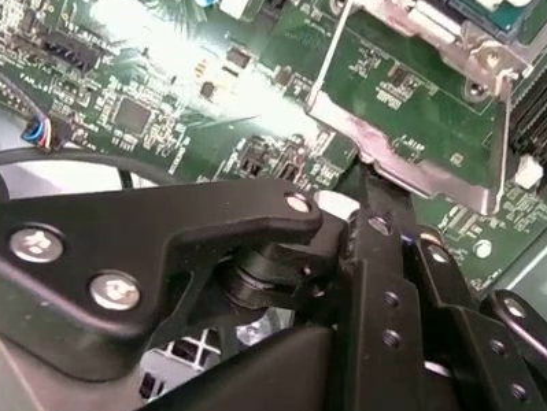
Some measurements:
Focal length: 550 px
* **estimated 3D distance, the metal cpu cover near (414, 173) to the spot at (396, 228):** 33 millimeters.
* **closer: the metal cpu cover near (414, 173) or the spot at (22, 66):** The metal cpu cover near (414, 173).
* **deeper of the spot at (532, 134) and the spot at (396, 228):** The spot at (532, 134).
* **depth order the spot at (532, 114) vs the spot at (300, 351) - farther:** The spot at (532, 114).
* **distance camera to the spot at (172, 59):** 194 millimeters.
